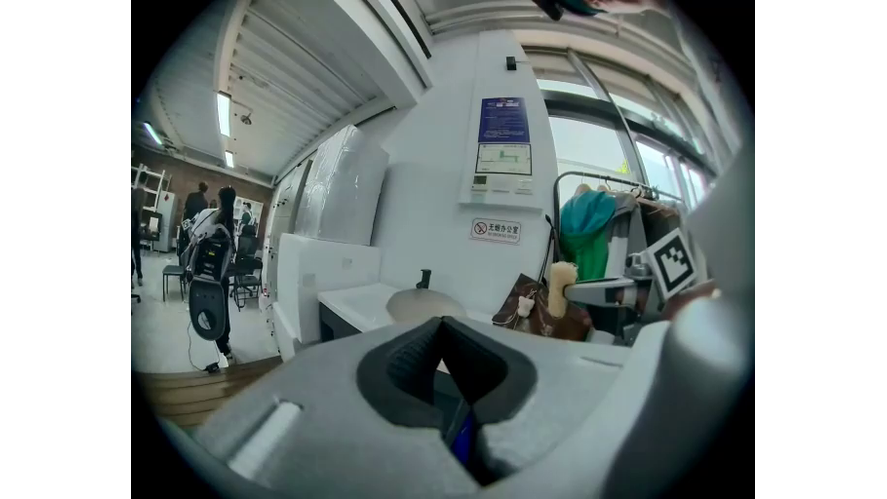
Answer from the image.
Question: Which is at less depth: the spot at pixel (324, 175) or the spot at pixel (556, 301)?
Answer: spot at pixel (556, 301)

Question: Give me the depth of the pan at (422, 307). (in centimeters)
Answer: 62.1

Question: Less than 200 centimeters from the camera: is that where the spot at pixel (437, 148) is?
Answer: yes

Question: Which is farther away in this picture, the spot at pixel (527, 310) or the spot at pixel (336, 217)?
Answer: spot at pixel (336, 217)

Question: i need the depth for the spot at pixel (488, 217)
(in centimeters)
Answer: 74.7

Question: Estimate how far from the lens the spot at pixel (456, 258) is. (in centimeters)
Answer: 78.3

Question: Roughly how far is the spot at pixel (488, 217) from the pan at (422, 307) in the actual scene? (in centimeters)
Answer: 55.2

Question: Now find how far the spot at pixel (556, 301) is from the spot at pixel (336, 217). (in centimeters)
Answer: 90.9

